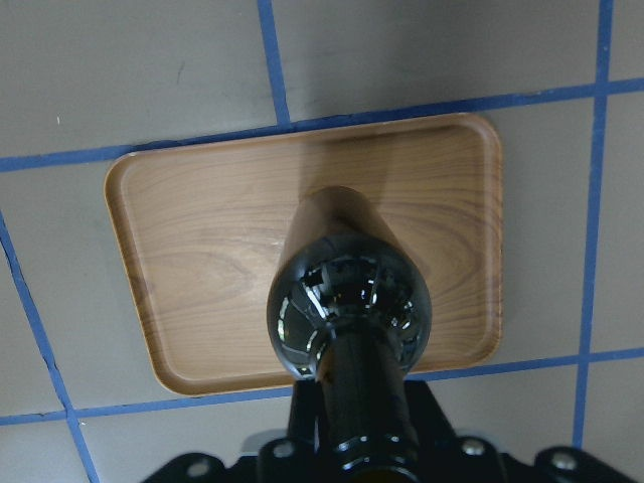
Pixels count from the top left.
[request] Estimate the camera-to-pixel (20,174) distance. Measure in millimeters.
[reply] About 367 millimetres
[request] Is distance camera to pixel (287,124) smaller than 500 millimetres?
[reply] Yep
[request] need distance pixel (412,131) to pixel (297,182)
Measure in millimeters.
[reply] About 98 millimetres
